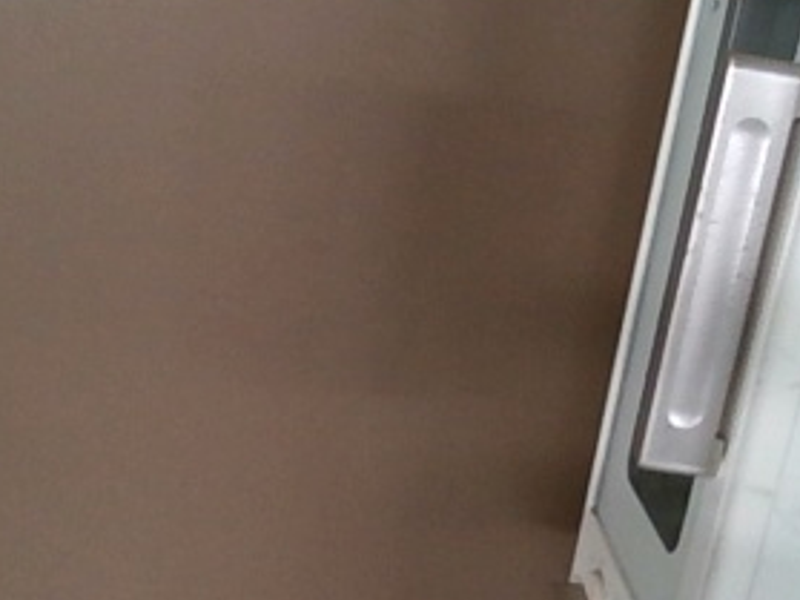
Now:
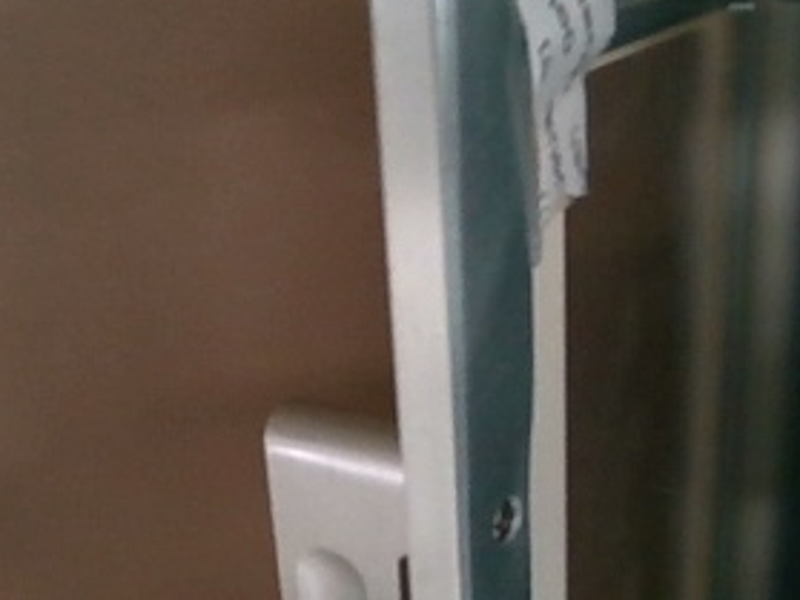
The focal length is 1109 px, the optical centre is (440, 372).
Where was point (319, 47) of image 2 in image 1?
out of view
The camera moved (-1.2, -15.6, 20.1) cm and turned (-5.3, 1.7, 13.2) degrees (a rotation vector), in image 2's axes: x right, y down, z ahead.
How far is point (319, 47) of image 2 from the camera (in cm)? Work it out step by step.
Match in image 1: out of view, so can't triangulate
Depth ≈ 26.8 cm
